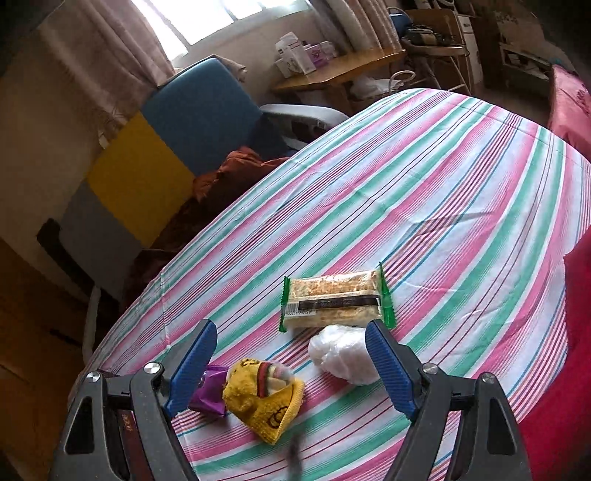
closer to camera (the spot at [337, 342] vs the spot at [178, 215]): the spot at [337, 342]
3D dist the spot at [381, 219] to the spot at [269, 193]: 20.7 centimeters
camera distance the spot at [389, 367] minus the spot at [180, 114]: -59.4 centimeters
